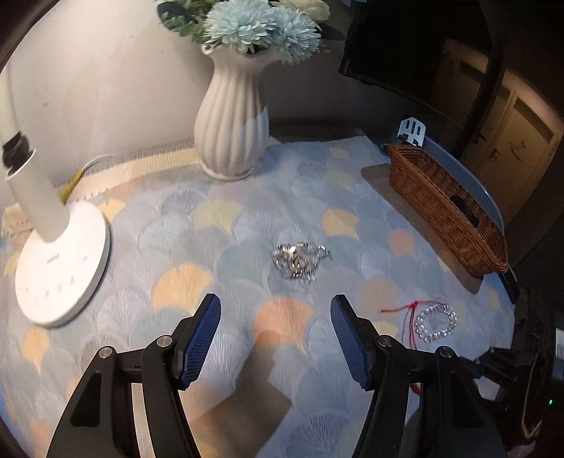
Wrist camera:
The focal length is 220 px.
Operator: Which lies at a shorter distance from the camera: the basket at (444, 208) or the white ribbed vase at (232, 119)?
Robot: From the camera's viewpoint, the closer of the basket at (444, 208) and the white ribbed vase at (232, 119) is the white ribbed vase.
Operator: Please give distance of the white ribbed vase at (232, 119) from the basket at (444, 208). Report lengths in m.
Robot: The estimated distance from the basket at (444, 208) to the white ribbed vase at (232, 119) is 0.311 m.
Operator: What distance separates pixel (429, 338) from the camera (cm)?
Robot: The depth of pixel (429, 338) is 17.9 cm.
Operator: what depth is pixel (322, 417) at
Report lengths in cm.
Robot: The z-distance from the camera to pixel (322, 417) is 12.6 cm.
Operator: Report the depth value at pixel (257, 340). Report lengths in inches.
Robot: Looking through the camera, pixel (257, 340) is about 6.3 in away.
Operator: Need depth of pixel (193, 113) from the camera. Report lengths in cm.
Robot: The depth of pixel (193, 113) is 25.9 cm.
